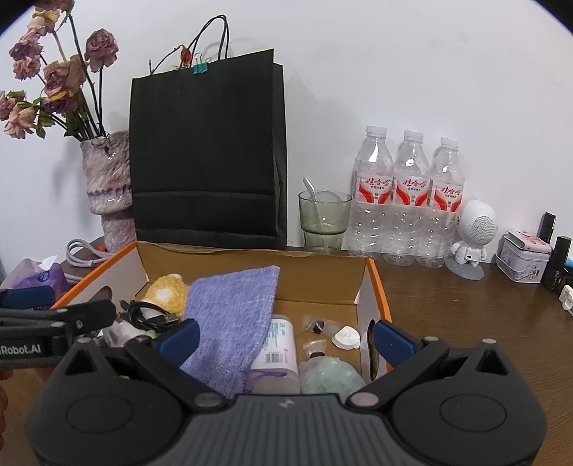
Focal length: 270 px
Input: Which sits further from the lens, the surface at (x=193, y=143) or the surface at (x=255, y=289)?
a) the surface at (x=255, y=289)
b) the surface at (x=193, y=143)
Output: b)
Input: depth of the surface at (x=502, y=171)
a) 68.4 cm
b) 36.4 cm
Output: b)
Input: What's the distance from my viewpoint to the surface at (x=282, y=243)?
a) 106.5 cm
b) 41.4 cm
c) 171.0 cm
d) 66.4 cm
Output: b)
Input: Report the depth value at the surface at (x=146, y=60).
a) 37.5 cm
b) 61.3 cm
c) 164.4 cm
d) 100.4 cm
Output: a)
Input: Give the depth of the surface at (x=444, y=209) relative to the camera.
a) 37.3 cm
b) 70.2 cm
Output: a)
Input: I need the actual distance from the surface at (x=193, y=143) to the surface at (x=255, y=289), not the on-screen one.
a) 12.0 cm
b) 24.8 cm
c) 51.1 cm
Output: b)
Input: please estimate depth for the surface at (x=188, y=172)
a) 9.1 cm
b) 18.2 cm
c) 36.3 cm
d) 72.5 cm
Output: c)
